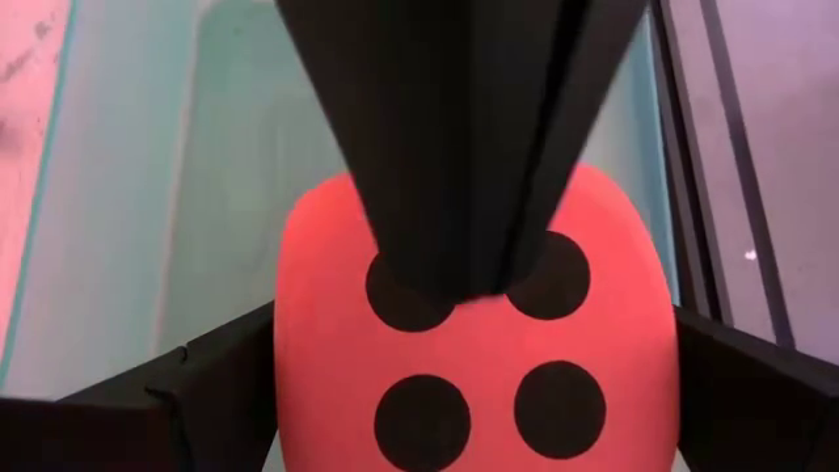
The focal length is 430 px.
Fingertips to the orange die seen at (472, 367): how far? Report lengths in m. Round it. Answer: Looks like 0.02 m.
